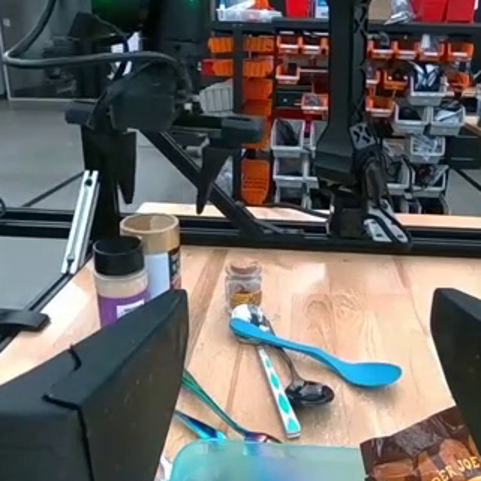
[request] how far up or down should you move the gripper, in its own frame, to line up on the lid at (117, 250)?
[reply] down 0.116 m
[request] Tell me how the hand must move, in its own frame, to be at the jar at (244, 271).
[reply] left 0.029 m / down 0.177 m / forward 0.377 m
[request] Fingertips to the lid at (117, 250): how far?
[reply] 0.344 m
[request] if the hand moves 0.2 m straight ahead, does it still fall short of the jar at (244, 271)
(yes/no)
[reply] yes
